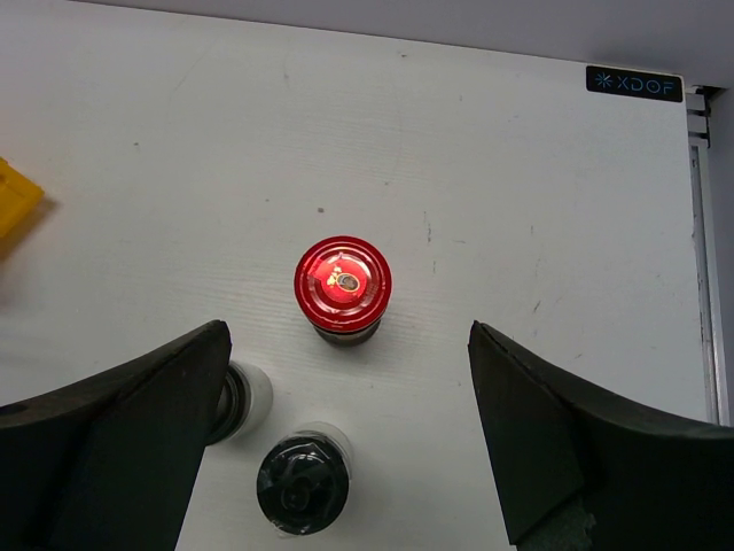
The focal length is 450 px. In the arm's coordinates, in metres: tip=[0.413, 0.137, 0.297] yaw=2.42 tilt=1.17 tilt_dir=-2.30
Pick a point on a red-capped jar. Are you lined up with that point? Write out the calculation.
Red-capped jar: pixel (343, 284)
Where the gripper would land if it went straight down: (356, 382)
Offset right in the picture: about -0.008 m
Offset up in the picture: about 0.056 m
Picture right, in the arm's axes = (cos(yaw), sin(yaw)) = (cos(2.42), sin(2.42)) = (-0.751, 0.661)
Picture up, in the arm's axes = (-sin(yaw), cos(yaw)) = (-0.661, -0.751)
Move = offset right * picture right + offset up * picture up = -0.008 * (-0.751, 0.661) + 0.056 * (-0.661, -0.751) = (-0.031, -0.047) m
Goal = tip + move = (0.413, 0.137) + (-0.031, -0.047) = (0.382, 0.090) m
Length of the move = sqrt((-0.031)^2 + (-0.047)^2) = 0.056 m
Lined up (within 0.02 m)? 0.056 >= 0.02, so no
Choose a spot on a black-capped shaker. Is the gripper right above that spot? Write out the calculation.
Black-capped shaker: pixel (303, 482)
Where the gripper would land if it went straight down: (356, 382)
Offset right in the picture: about -0.032 m
Offset up in the picture: about -0.071 m
Picture right, in the arm's axes = (cos(yaw), sin(yaw)) = (cos(2.42), sin(2.42)) = (-0.751, 0.661)
Picture up, in the arm's axes = (-sin(yaw), cos(yaw)) = (-0.661, -0.751)
Move = offset right * picture right + offset up * picture up = -0.032 * (-0.751, 0.661) + (-0.071) * (-0.661, -0.751) = (0.071, 0.032) m
Goal = tip + move = (0.413, 0.137) + (0.071, 0.032) = (0.484, 0.169) m
Length of the move = sqrt(0.071^2 + 0.032^2) = 0.078 m
Lined up (within 0.02 m)? 0.078 >= 0.02, so no
